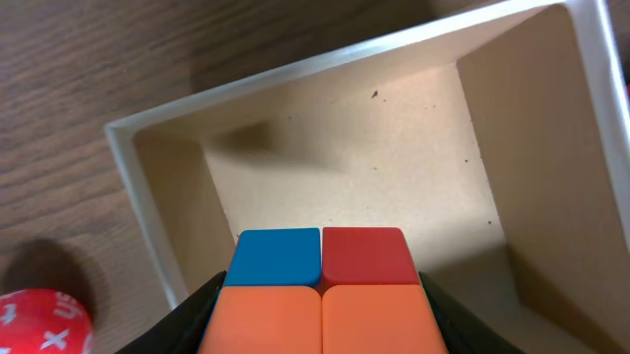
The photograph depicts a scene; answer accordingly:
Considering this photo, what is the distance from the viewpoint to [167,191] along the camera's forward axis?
13.4 centimetres

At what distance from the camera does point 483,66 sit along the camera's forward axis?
7.37 inches

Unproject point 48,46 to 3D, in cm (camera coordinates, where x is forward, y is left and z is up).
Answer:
(19.8, 16.8, 8.2)

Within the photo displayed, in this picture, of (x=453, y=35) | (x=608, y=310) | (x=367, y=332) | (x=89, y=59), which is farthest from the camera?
(x=89, y=59)

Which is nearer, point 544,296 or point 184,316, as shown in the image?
point 184,316

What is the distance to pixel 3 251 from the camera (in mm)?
205

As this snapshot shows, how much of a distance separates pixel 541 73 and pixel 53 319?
0.280 metres

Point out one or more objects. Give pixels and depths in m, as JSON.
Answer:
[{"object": "red die", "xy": [39, 320], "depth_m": 0.168}, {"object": "cube", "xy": [369, 258], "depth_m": 0.083}]

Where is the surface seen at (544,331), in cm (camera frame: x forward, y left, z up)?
(20.5, -14.8, -10.0)

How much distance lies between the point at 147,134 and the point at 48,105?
132 millimetres

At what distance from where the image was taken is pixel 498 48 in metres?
0.169

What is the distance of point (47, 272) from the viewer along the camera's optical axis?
207 mm

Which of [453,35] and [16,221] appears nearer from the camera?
[453,35]

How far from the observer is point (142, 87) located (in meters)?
0.204

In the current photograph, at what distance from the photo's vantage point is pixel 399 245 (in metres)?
0.087

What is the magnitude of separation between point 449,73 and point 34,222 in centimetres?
29.2

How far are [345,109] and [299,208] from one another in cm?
7.3

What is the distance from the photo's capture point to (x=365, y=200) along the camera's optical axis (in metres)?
0.220
